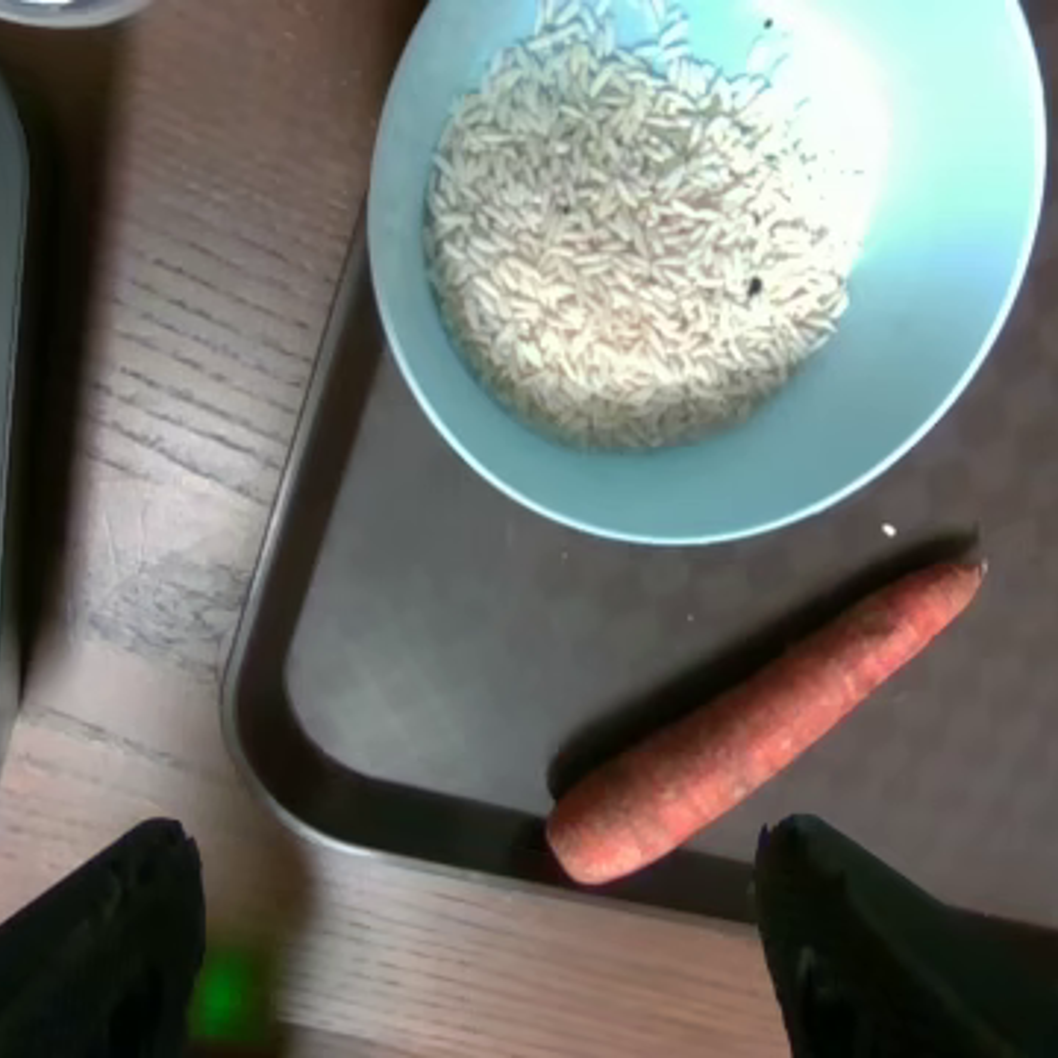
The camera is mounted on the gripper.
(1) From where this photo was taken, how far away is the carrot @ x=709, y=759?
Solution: About 242 mm.
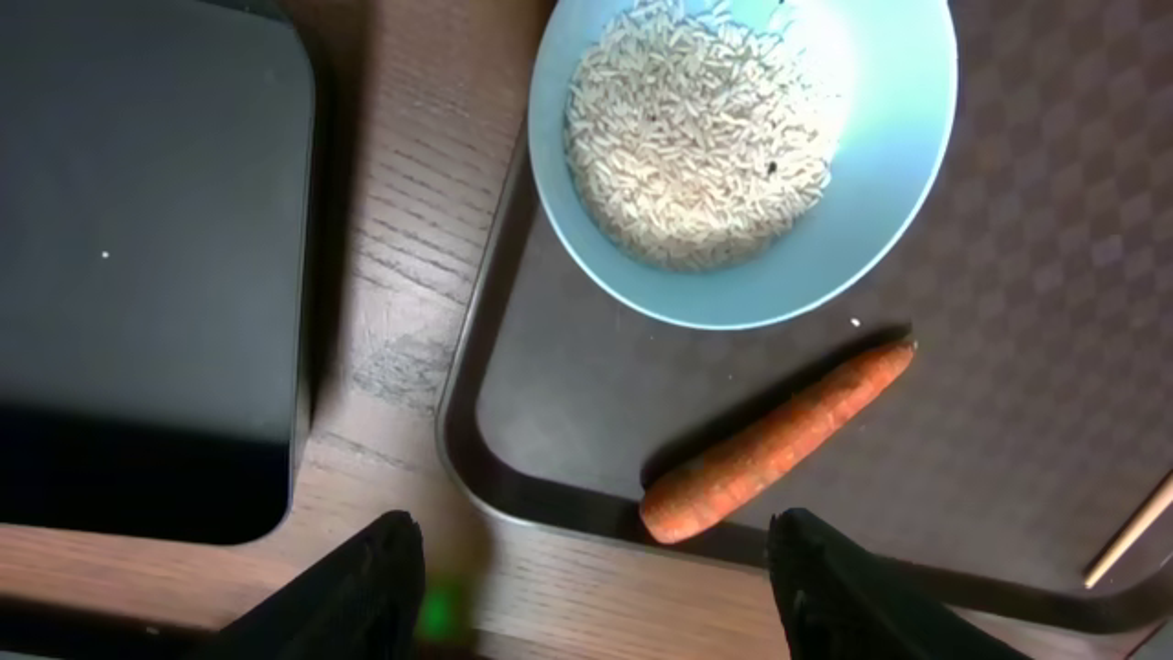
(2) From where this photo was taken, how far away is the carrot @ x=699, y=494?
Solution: About 243 mm.
